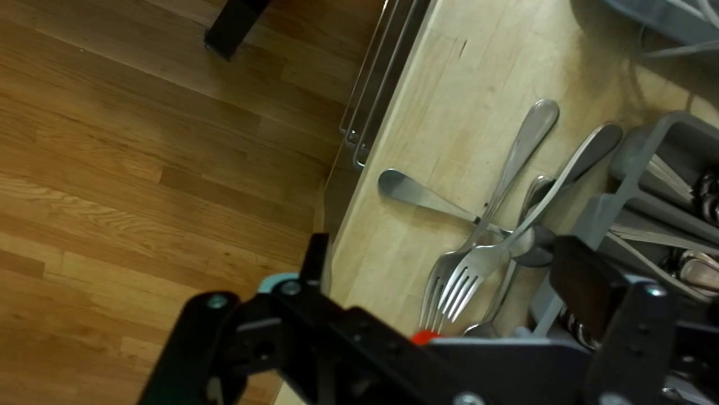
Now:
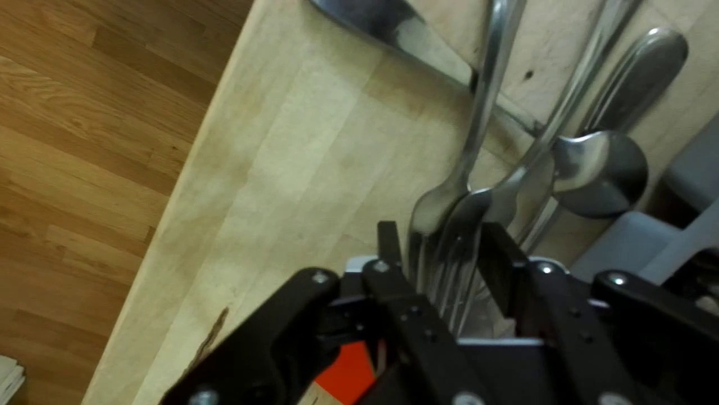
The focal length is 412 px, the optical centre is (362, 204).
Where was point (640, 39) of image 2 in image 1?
[533, 181]
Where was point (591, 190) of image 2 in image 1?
[532, 253]
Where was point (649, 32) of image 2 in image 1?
[538, 178]
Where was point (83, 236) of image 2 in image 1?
[151, 343]
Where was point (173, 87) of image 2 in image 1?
[224, 204]
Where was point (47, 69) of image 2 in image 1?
[124, 205]
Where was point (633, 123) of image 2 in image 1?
[543, 218]
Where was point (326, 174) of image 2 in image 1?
[396, 265]
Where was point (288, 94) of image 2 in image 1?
[375, 231]
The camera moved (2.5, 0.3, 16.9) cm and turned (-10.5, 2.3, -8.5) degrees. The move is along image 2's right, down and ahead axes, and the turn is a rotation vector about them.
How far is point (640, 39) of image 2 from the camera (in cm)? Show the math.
Same point in image 1: (533, 181)
Lens distortion: small
Corrected for the turn = (533, 181) rotated by (10.5, -2.3, 8.5) degrees = (525, 130)
Disparity in x = 525 - 640 = -115 px
Pixels from centre = 525 - 362 = 163 px
Depth = (focal length · move right - pixels from centre · move ahead) / disparity = (412 · 2.5 - 163 · 16.9) / (-115) = (1030 - 2754.7) / (-115) = -1724.7 / (-115) = 15.0 cm
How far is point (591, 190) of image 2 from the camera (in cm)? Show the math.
Same point in image 1: (532, 253)
Lens distortion: small
Corrected for the turn = (532, 253) rotated by (10.5, -2.3, 8.5) degrees = (508, 200)
Disparity in x = 508 - 591 = -83 px
Pixels from centre = 508 - 362 = 146 px
Depth = (focal length · move right - pixels from centre · move ahead) / disparity = (412 · 2.5 - 146 · 16.9) / (-83) = (1030 - 2467.4) / (-83) = -1437.4 / (-83) = 17.3 cm
